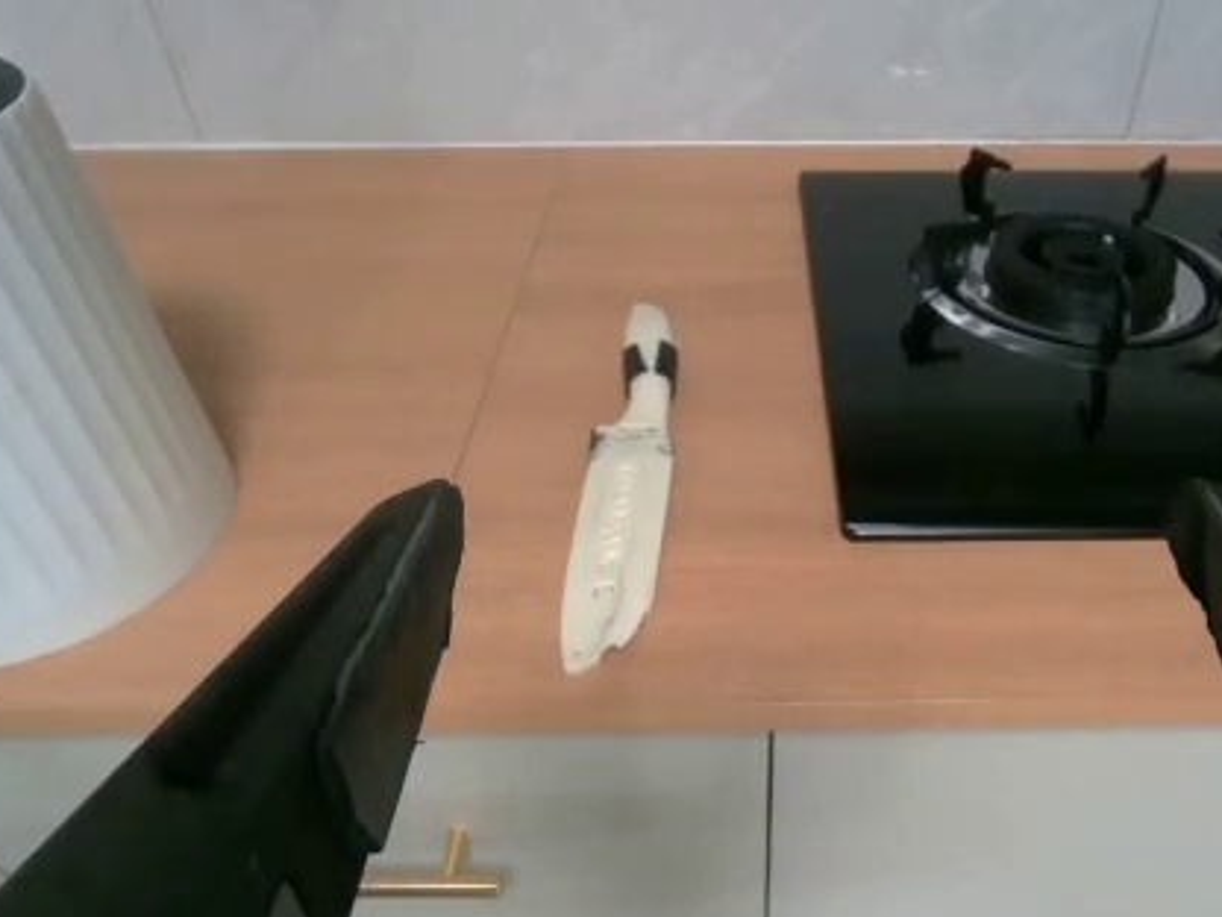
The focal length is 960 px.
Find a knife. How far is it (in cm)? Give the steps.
Location: (618, 530)
Opposite edges: (585, 485), (666, 498)
Size in pixels = √((666 - 585)² + (498 - 485)²) = 82 px
Real size ≈ 3.7 cm
Distance from the camera = focal length × real size / size in pixels = 960 × 3.7 / 82 = 43.3 cm
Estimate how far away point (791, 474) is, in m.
0.46
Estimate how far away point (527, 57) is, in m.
0.78
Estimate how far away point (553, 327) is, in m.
0.54
